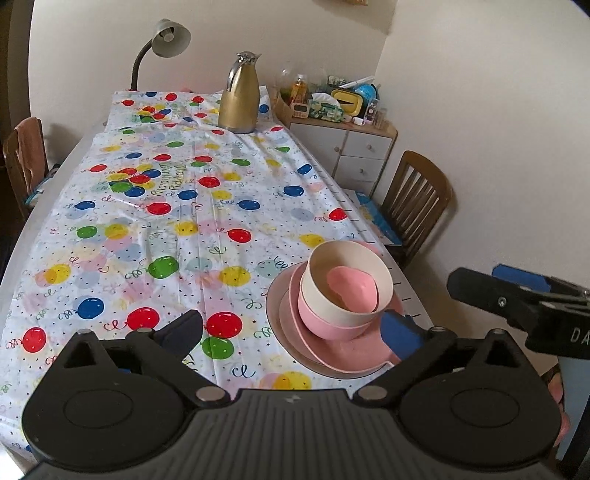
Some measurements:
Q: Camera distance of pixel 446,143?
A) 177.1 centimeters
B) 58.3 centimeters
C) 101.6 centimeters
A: C)
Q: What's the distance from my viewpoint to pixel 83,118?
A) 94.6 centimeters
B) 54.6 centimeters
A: A)
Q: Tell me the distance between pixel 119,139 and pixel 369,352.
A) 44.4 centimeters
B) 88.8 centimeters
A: B)
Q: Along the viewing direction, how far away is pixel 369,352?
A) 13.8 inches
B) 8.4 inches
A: A)
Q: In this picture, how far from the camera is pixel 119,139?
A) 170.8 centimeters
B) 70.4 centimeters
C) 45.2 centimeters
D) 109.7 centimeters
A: B)
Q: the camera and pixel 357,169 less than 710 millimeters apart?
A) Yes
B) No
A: B)
